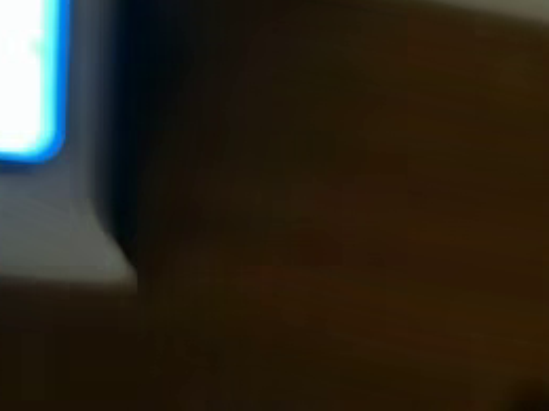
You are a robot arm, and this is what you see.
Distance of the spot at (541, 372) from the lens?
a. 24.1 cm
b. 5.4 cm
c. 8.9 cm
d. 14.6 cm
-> a.
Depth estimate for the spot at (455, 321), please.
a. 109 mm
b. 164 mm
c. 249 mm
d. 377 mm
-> c.
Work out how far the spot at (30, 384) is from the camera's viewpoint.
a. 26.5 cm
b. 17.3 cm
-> a.
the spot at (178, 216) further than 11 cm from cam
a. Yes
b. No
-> a.
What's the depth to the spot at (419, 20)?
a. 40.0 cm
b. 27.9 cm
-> b.
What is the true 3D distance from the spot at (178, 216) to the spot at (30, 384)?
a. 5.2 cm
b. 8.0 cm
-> b.
